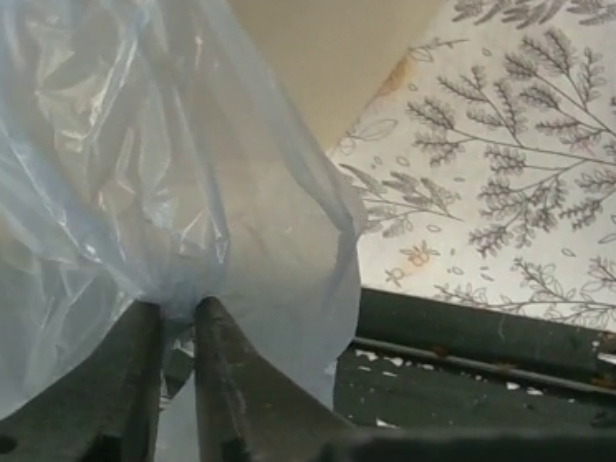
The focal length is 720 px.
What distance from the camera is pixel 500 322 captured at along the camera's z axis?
367 mm

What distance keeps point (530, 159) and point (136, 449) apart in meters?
0.288

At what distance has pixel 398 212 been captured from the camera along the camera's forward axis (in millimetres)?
380

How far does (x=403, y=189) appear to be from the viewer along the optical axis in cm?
37.7

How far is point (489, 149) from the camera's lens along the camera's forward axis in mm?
356

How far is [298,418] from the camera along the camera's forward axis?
0.084m

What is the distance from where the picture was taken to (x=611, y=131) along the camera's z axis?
0.332 metres

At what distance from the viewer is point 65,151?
6.57 inches

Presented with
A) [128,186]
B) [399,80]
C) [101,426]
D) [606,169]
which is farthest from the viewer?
[399,80]

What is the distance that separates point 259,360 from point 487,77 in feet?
0.908

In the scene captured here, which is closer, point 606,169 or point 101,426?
point 101,426

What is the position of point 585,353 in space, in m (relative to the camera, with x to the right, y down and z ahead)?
(0.124, 0.056, 0.354)

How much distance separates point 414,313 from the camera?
0.385 meters

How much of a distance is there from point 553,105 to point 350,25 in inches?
4.20

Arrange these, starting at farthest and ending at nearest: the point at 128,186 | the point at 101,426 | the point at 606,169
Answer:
the point at 606,169 → the point at 128,186 → the point at 101,426

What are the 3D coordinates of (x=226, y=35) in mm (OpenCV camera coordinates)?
(-21, -48, 176)

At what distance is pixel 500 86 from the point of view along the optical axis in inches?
13.77

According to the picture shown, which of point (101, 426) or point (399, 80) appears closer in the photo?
point (101, 426)

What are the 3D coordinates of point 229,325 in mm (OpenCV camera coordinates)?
(-14, 16, 122)

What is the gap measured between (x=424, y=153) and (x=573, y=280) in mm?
89

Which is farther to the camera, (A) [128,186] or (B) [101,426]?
(A) [128,186]

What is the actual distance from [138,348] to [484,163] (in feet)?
0.904
